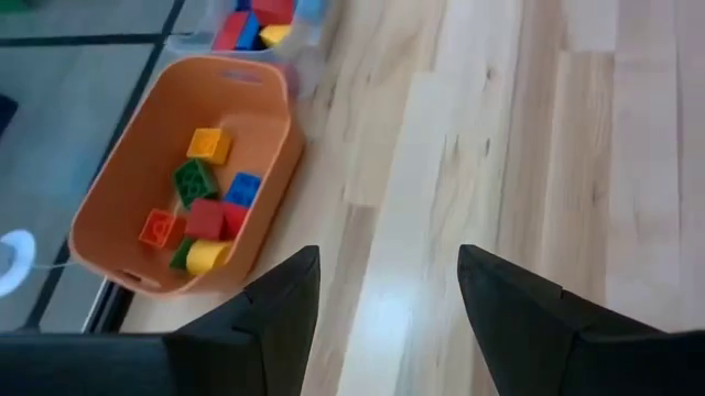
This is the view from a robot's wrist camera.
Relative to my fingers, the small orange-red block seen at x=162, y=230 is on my left.
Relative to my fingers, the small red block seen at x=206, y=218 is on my left.
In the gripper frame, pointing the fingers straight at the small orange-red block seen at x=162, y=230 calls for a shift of 0.19 m left and 0.09 m down.
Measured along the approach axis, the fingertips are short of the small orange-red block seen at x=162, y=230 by 0.21 m.
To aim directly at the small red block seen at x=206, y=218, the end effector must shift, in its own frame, down.
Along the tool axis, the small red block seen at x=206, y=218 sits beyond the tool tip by 0.20 m.
